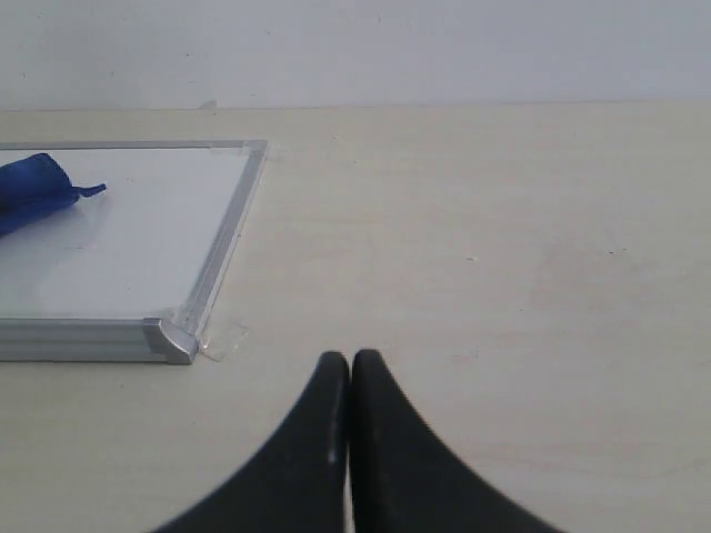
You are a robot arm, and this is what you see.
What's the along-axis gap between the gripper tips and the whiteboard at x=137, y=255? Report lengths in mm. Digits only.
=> 287
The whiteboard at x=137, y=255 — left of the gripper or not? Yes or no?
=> Yes
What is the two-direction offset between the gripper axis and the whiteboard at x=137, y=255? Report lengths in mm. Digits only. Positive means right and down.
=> (-160, 82)
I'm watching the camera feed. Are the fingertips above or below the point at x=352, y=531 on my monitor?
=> Above
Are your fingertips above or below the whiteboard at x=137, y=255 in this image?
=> Below
